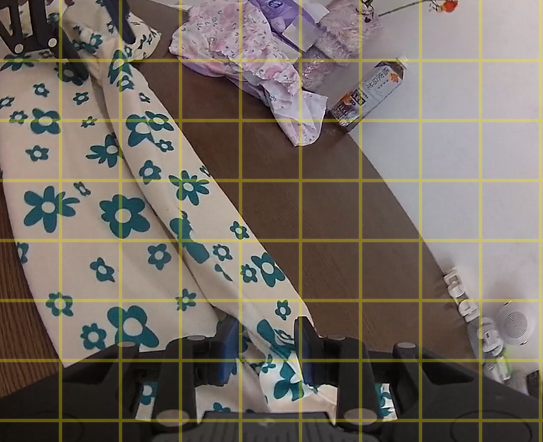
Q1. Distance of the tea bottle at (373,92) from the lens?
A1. around 0.598 m

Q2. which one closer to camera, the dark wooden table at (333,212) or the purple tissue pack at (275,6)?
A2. the dark wooden table

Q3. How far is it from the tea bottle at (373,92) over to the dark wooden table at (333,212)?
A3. around 0.357 m

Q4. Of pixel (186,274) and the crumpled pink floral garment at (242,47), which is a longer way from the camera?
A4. the crumpled pink floral garment at (242,47)

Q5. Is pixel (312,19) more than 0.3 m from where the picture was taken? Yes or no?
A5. yes

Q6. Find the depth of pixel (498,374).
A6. around 0.430 m

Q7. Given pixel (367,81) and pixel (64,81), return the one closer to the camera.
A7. pixel (64,81)

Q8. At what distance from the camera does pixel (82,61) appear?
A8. around 0.212 m

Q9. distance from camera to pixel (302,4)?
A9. around 0.554 m

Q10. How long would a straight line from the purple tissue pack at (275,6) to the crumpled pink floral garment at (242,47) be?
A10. around 0.215 m

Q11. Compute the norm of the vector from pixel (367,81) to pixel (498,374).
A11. around 0.624 m

